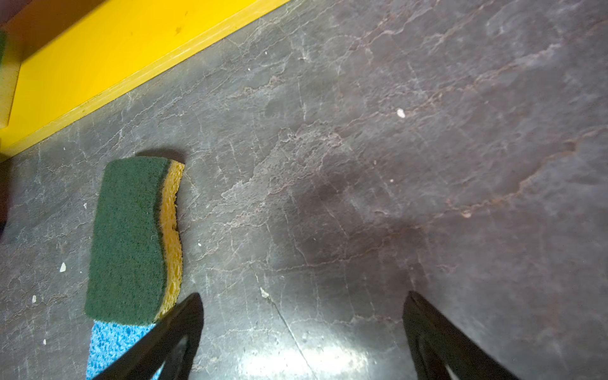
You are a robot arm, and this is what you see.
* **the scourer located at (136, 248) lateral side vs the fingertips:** left
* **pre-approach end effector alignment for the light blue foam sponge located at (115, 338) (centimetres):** left by 13.2 and down by 7.6
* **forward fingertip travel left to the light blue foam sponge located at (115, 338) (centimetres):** 3.1
